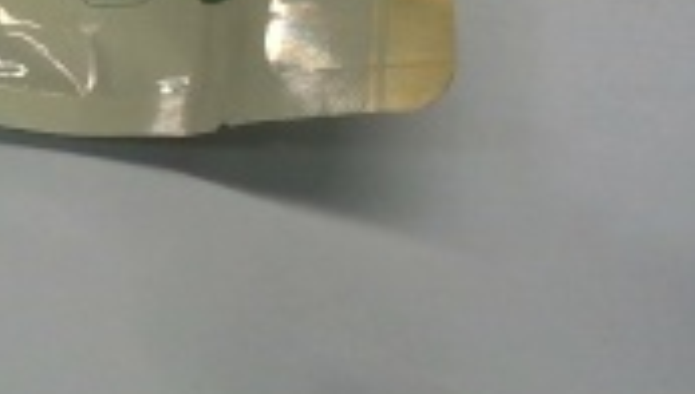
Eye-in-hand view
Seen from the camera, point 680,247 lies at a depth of 6.8 inches.
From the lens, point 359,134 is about 7.0 inches away.
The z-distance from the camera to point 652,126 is 7.3 inches.
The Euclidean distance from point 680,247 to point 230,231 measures 3.2 inches.
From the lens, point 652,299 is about 6.6 inches away.
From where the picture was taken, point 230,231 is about 6.5 inches away.
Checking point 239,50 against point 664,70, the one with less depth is point 239,50.
